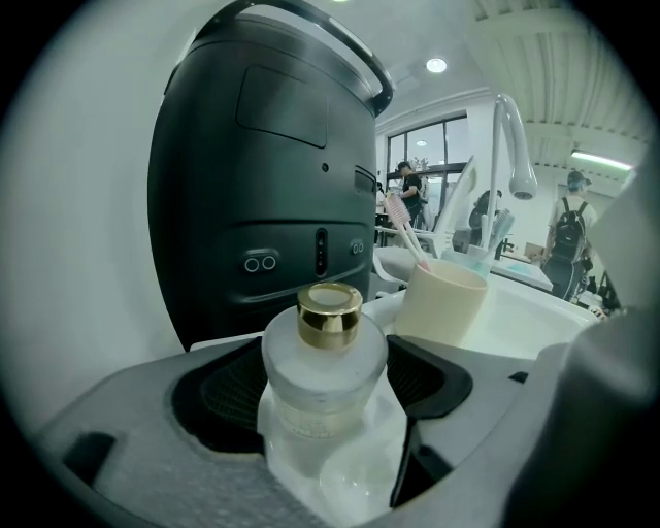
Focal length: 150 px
Operator: The bottle located at (x=326, y=362) — depth, in cm?
Robot: around 7.8 centimetres
Operator: From the camera, how far is the black bin located at (x=268, y=175), in cm?
Robot: around 19.4 centimetres
Operator: In this picture, how far from the camera is pixel (x=258, y=258), in cm?
Robot: around 21.3 centimetres
Operator: what depth is pixel (x=193, y=265) at
Give it in cm.
Robot: around 16.2 centimetres
Operator: Which is the closer of the two, pixel (x=348, y=200) or pixel (x=208, y=243)?
Robot: pixel (x=208, y=243)
Operator: the depth at pixel (x=262, y=180), in cm?
Robot: around 19.1 centimetres
